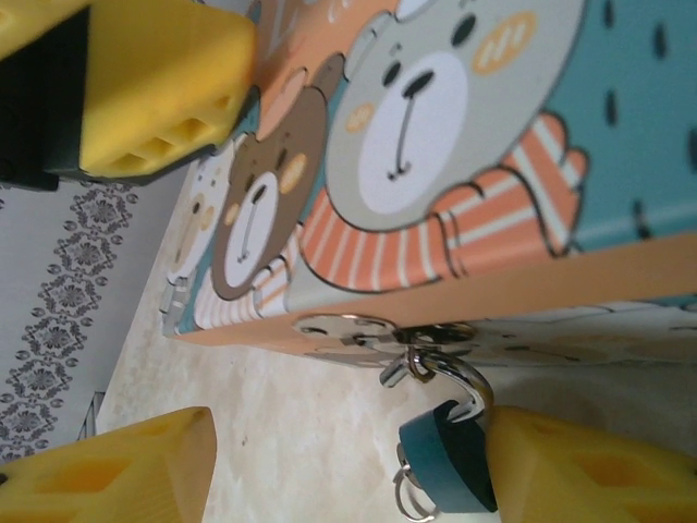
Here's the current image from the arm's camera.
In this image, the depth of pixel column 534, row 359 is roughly 0.10 meters.
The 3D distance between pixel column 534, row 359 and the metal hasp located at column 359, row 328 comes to 0.05 meters.
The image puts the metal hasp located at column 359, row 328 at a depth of 0.07 meters.
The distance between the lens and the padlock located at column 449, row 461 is 0.09 meters.
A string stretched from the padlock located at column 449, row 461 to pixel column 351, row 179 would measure 0.06 meters.
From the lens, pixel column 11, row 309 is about 0.53 meters away.
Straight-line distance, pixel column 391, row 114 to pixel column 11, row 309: 0.64 meters.
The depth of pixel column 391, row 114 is 0.06 meters.
